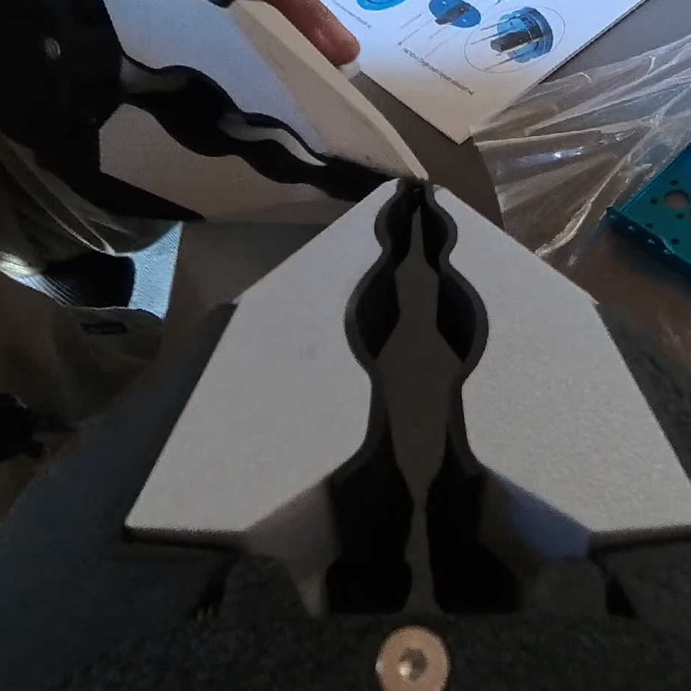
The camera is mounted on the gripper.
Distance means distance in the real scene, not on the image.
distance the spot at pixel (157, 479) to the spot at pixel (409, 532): 0.115 m.
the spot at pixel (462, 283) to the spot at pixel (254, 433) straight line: 0.042 m.
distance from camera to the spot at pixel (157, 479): 0.076 m.
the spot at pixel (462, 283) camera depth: 0.098 m.
